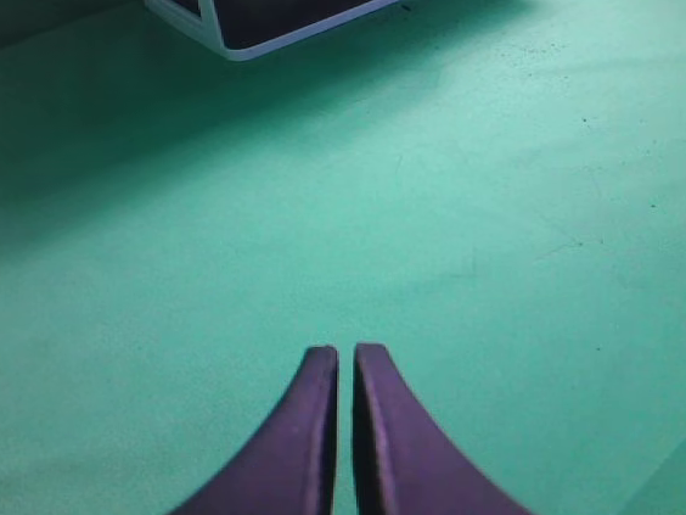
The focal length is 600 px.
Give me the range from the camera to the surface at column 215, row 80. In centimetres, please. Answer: Around 54.8 cm.
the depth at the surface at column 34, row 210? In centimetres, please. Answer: Around 42.3 cm.
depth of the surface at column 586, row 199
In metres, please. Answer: Around 0.379 m.
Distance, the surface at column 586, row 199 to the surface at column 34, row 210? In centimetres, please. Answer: Around 37.4 cm.
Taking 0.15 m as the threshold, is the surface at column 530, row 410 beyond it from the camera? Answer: Yes.
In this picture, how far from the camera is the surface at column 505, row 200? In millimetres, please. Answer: Around 386 mm.
